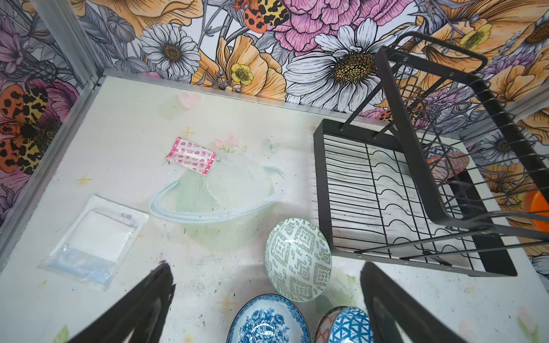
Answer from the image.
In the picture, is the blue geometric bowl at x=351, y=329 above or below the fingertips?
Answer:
In the picture, the blue geometric bowl at x=351, y=329 is below the fingertips.
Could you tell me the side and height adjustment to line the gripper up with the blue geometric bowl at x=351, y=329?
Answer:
117 mm to the right and 218 mm down to line up with the blue geometric bowl at x=351, y=329.
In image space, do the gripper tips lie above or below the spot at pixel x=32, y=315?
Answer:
In the picture, the gripper tips are above the spot at pixel x=32, y=315.
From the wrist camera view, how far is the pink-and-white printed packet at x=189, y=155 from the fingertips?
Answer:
About 363 mm from the pink-and-white printed packet at x=189, y=155.
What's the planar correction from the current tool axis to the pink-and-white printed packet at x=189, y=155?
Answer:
To line the gripper up with the pink-and-white printed packet at x=189, y=155 in its own frame, it should move 161 mm to the left and 78 mm down.
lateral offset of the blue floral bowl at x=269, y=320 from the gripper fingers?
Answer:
6 mm to the right, more or less.
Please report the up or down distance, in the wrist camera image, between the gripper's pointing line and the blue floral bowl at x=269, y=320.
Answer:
Jog 258 mm down.
